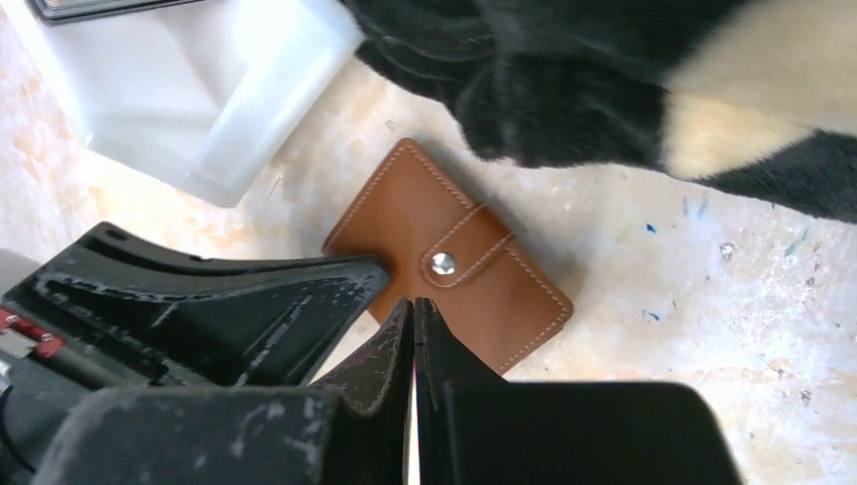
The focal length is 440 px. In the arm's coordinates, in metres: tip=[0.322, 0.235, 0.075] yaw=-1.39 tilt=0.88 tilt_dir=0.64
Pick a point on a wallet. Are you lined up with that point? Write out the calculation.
Wallet: at (439, 237)
Where the gripper would land, going straight down: (466, 283)
Error right in the image ≈ -0.012 m
Error up in the image ≈ 0.019 m
Image right, in the arm's axes = (cos(yaw), sin(yaw)) = (cos(-1.39), sin(-1.39)) = (0.180, -0.984)
Image up, in the arm's axes = (-sin(yaw), cos(yaw)) = (0.984, 0.180)
Move = error right × image right + error up × image up = -0.012 × (0.180, -0.984) + 0.019 × (0.984, 0.180) = (0.017, 0.015) m
New position = tip + move = (0.322, 0.235) + (0.017, 0.015) = (0.339, 0.250) m
Distance to move = √(0.017² + 0.015²) = 0.023 m
Lined up (within 0.02 m)? 0.023 ≥ 0.02, so no
